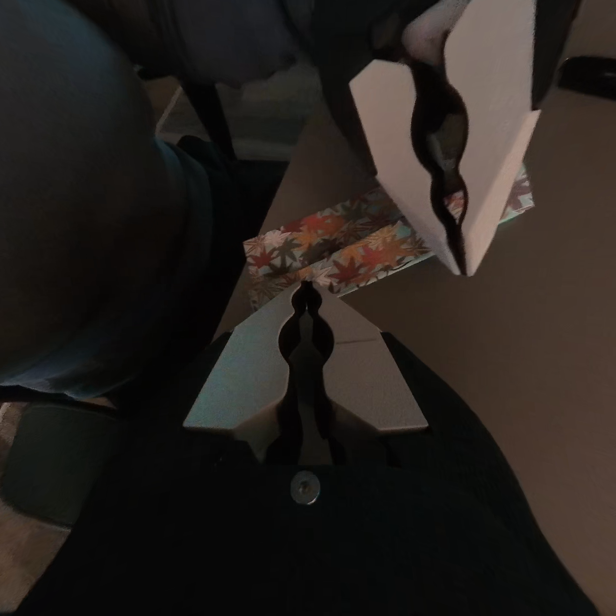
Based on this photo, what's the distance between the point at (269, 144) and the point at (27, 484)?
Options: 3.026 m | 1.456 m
1.456 m
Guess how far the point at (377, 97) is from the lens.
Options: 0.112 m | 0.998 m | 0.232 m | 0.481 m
0.112 m
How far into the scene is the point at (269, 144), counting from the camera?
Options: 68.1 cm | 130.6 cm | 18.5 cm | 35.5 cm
130.6 cm
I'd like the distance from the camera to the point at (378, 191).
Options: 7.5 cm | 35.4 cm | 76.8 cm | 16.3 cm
16.3 cm
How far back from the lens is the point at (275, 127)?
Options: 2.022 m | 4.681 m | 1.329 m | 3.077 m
1.329 m
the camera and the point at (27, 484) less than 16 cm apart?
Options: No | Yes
No
